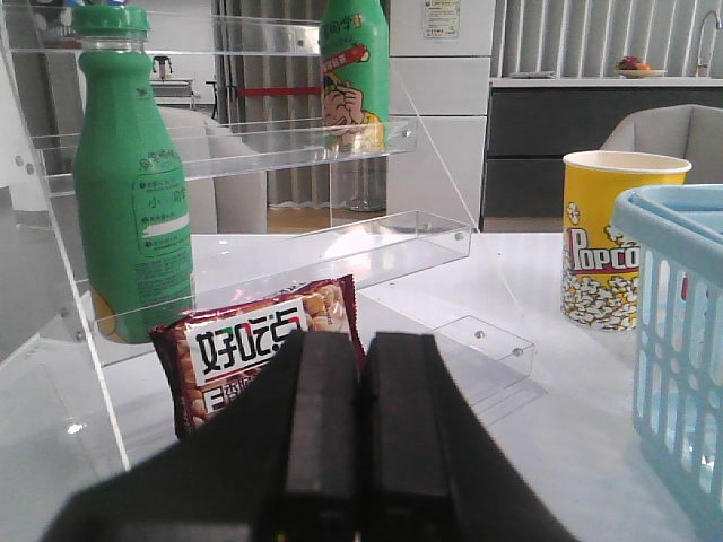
> depth of the green bottle @ <130, 180>
Round it. Tell me briefly.
The green bottle @ <130, 180> appears at a camera distance of 13 in.
> Give the 3D distance separating the spot at <663, 254> and the green bottle @ <130, 180>. Round it. Tell me briefly.
Straight-line distance, the spot at <663, 254> to the green bottle @ <130, 180>: 12 in.
> Give me the depth of the maroon snack bag @ <255, 349>. Round it. Tell me briefly.
The distance from the camera to the maroon snack bag @ <255, 349> is 14 in.
